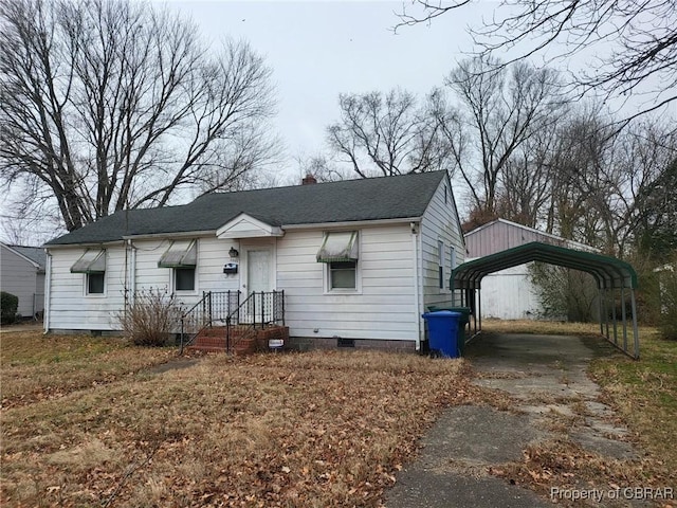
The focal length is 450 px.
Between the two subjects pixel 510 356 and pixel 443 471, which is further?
pixel 510 356

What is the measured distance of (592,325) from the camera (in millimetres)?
16906

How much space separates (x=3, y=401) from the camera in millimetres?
6379

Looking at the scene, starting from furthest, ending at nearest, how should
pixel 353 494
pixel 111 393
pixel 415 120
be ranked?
1. pixel 415 120
2. pixel 111 393
3. pixel 353 494

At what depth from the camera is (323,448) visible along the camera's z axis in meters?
4.36

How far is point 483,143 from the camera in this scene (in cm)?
3172

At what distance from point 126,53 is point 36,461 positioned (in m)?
24.4

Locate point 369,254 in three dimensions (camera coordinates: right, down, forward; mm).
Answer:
(737, 12, 10578)

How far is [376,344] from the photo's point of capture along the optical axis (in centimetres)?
1041

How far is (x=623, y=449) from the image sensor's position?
14.2ft

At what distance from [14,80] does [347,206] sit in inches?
755

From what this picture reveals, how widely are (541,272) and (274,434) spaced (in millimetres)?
16886

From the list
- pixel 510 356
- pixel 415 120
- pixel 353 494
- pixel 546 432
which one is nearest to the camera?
pixel 353 494

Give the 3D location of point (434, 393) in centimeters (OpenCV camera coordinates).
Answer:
(138, 201, 647)

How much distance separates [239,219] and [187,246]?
7.33 ft

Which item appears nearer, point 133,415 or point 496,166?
point 133,415

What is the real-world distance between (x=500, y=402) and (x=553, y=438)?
1.44 metres

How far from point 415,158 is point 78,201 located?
872 inches

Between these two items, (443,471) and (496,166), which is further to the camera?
(496,166)

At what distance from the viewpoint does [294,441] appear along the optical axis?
4516 millimetres

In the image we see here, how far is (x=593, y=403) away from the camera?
19.8 feet

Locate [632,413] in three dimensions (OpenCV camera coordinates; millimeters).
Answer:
(3540, 1920, 5402)

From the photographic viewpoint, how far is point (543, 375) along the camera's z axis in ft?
26.2
